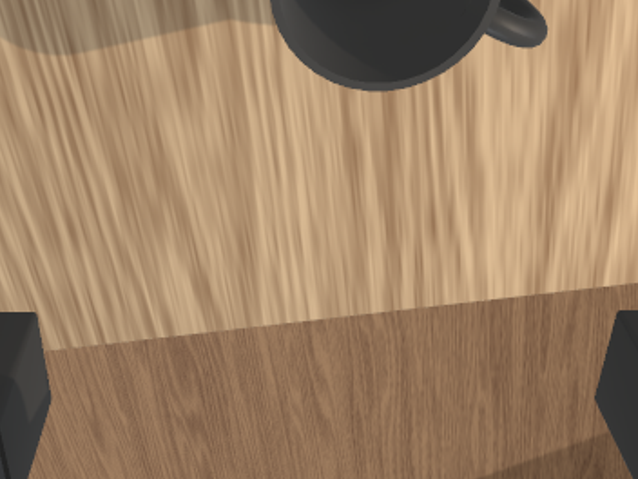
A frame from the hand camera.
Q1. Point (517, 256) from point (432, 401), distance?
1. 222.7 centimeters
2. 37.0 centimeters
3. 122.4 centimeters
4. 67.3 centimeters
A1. 3.

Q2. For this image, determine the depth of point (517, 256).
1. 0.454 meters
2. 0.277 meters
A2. 1.

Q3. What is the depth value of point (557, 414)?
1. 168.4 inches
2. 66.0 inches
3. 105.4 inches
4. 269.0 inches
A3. 2.

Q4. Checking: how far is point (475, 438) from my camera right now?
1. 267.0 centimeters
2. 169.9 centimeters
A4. 2.

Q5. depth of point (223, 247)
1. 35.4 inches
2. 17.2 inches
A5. 2.

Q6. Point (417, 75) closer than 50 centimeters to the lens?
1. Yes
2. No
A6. 1.

